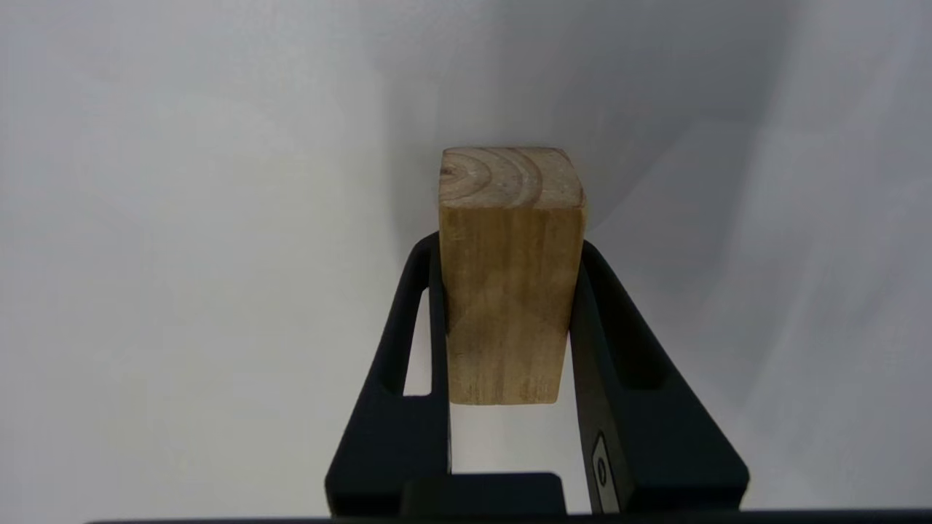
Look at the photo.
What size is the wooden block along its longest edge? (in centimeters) 6.5
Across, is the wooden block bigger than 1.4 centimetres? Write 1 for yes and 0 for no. 1
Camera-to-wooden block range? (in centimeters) 10.1
